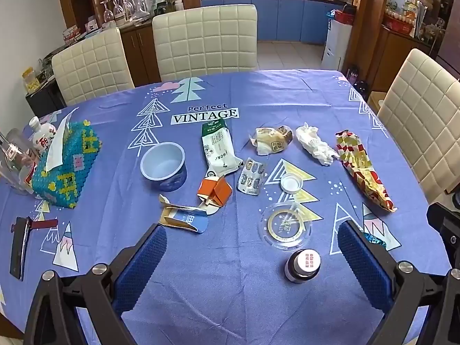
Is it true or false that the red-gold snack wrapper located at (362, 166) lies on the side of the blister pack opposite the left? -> True.
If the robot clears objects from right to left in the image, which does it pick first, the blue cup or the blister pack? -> The blister pack.
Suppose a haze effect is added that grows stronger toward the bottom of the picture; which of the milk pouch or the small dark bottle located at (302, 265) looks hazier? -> The small dark bottle.
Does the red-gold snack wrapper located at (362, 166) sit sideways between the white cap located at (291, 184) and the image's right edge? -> Yes.
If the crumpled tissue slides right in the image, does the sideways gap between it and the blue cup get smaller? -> No.
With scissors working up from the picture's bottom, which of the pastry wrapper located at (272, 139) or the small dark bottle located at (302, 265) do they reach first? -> The small dark bottle.
